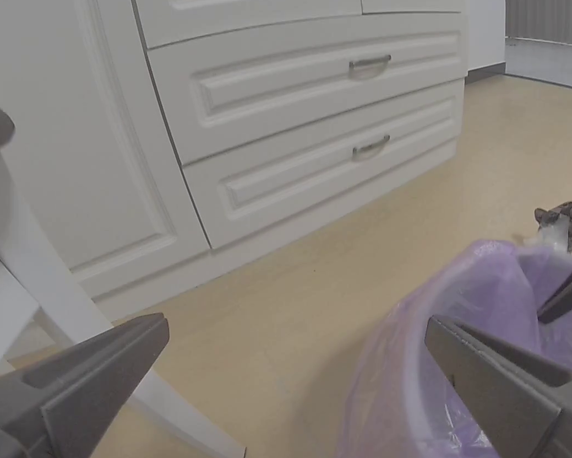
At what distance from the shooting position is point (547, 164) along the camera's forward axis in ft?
2.27

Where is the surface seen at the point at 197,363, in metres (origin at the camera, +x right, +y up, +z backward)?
(-0.145, -0.226, -0.452)

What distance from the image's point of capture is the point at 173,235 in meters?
0.49

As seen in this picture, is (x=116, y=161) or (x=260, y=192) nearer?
(x=116, y=161)

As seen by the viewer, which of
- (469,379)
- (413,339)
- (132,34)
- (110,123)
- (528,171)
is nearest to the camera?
(469,379)

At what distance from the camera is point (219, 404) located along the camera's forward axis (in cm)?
39.4

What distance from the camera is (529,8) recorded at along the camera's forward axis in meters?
3.39

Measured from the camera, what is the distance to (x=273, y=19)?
0.38 metres

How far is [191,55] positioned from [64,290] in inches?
14.18

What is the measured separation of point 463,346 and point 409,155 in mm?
714

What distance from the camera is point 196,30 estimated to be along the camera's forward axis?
0.34 metres

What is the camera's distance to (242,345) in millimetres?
471

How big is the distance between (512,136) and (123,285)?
131.0 cm

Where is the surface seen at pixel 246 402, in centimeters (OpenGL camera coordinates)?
(-5.8, -25.5, -39.3)

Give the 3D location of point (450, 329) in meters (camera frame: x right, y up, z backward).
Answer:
(0.050, -0.033, -0.081)

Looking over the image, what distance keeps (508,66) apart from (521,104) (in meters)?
1.35

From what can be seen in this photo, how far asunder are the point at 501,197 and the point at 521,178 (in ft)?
0.46

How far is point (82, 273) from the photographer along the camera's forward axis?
17.47 inches

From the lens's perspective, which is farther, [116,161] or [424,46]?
[424,46]

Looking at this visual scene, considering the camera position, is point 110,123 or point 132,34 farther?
point 110,123

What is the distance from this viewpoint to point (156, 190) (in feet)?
1.44

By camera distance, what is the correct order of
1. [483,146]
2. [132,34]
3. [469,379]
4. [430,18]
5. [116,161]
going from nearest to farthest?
1. [469,379]
2. [132,34]
3. [116,161]
4. [430,18]
5. [483,146]

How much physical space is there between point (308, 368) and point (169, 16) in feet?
1.80
